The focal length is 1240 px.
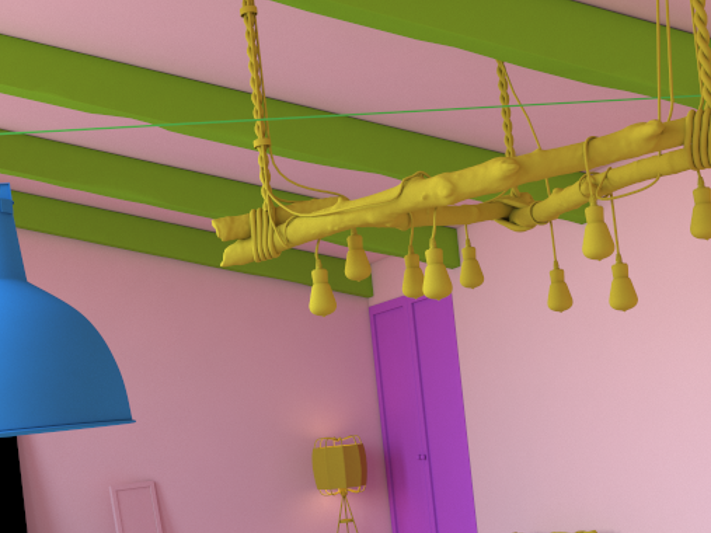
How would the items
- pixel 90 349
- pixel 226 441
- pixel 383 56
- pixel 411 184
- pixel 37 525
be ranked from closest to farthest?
1. pixel 90 349
2. pixel 411 184
3. pixel 383 56
4. pixel 37 525
5. pixel 226 441

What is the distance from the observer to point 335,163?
7105mm

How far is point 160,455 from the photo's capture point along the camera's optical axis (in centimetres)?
1015

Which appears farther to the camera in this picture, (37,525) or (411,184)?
(37,525)

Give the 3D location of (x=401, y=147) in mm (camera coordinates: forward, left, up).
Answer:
(7215, -254, 665)

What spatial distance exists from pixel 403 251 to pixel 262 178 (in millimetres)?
4468

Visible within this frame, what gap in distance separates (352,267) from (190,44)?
2085mm

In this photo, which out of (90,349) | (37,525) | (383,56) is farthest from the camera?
(37,525)

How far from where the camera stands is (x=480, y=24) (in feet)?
17.0

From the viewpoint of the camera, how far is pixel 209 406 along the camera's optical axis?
1035cm

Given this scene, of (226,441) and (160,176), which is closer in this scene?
(160,176)

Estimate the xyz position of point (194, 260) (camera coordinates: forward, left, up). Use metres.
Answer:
(10.37, 1.35, 0.05)

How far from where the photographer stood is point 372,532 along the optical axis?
421 inches

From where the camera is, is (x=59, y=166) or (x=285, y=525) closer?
(x=59, y=166)

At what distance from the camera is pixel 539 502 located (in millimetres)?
8350

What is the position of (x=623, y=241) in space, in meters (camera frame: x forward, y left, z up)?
(7.32, -1.51, 0.13)

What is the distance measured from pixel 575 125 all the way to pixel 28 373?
16.5ft

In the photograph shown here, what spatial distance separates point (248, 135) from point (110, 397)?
4669 mm

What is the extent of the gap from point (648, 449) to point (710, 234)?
3.10 metres

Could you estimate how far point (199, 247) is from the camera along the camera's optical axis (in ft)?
34.1

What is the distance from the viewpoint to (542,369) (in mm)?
8236

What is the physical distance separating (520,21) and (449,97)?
141 cm

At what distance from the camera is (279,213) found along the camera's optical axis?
15.6ft
